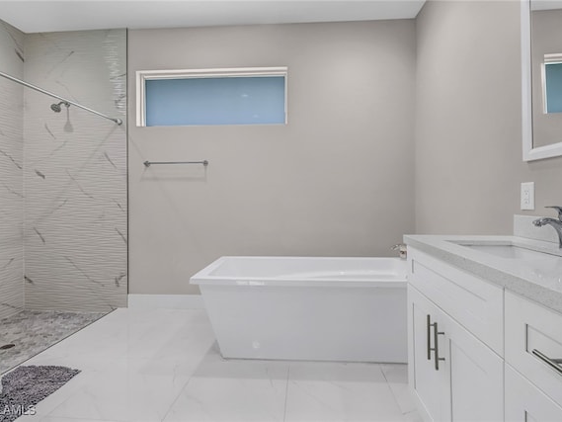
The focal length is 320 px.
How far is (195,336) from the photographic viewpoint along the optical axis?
259cm

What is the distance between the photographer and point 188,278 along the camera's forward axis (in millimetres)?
3189

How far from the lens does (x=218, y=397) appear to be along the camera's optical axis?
1.79 m

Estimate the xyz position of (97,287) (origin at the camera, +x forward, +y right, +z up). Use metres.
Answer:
(3.22, -1.84, -0.76)

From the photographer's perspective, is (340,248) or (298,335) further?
(340,248)

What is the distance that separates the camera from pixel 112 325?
9.30 feet

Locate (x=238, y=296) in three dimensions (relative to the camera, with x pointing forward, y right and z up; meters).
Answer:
(2.08, -0.28, -0.56)

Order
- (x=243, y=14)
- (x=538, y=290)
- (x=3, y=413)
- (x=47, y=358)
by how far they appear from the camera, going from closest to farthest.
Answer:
(x=538, y=290), (x=3, y=413), (x=47, y=358), (x=243, y=14)

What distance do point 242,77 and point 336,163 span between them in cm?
128

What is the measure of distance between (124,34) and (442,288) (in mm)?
3594

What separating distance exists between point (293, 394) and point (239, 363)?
0.51m

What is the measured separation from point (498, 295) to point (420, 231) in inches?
86.0

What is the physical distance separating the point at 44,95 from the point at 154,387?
2.98 metres

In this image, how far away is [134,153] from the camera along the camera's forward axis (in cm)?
323

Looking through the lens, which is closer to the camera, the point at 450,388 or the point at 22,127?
the point at 450,388

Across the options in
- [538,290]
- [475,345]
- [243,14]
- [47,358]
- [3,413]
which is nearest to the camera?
[538,290]

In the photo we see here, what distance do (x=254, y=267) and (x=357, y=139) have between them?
5.12ft

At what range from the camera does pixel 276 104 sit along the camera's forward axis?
322 cm

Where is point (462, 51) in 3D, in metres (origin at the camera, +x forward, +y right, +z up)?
(2.12, 1.21, 1.06)

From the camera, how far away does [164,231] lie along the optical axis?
3216mm

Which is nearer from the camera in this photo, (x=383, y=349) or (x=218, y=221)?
(x=383, y=349)

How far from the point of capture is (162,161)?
10.5 ft

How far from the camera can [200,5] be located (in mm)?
2828
